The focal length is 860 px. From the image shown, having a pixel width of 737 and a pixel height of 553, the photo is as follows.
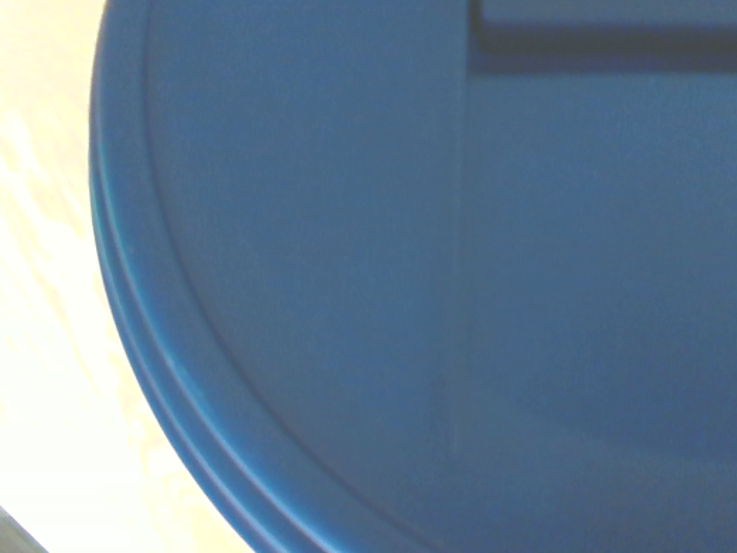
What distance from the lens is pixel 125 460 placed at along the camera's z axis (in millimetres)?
527

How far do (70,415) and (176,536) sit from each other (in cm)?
16.3

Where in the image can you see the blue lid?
(505, 306)

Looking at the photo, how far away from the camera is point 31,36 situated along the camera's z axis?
0.32 m

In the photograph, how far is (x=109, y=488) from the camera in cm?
54.6

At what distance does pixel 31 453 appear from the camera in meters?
0.50

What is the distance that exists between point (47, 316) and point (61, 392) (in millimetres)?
62

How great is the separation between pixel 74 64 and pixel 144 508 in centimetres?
33.6

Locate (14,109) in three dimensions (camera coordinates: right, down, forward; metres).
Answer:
(-0.138, -0.065, 0.343)

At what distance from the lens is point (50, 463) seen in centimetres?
51.2

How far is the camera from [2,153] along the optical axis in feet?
1.17

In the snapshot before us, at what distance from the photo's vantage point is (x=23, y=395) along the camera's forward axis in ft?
1.52

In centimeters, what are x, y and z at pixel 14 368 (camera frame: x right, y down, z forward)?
(-18.0, 4.7, 44.8)

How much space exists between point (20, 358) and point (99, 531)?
0.614 ft

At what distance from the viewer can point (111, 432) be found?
1.652 feet
